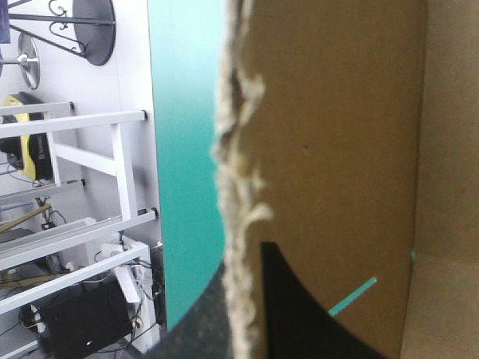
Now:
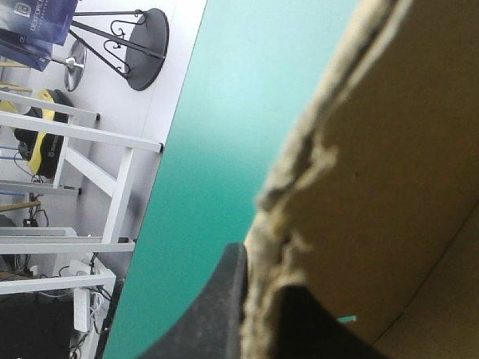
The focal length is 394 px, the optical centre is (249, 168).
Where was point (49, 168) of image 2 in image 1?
[45, 170]
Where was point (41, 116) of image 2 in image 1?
[15, 121]
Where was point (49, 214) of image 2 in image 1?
[63, 212]
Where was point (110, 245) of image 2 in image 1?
[131, 220]
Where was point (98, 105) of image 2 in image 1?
[68, 94]
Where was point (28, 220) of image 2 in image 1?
[45, 224]
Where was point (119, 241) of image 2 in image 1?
[138, 214]
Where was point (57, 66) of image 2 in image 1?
[12, 68]
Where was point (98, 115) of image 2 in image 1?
[71, 103]
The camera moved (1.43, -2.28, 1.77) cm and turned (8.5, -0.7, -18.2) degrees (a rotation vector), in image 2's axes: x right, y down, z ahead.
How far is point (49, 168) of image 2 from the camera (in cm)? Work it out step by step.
In image 1: (45, 170)
Lens distortion: small
Corrected for the turn = (45, 170) rotated by (-8.5, 0.7, 18.2) degrees = (51, 165)
Shift in y = 165 − 168 = -3 px, too small to triangulate
Depth by eye ≈ 297.9 cm
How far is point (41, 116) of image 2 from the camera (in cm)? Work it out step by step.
In image 1: (15, 121)
Lens distortion: small
Corrected for the turn = (15, 121) rotated by (-8.5, 0.7, 18.2) degrees = (42, 111)
Shift in y = 111 − 116 = -5 px, too small to triangulate
Depth by eye ≈ 303.3 cm
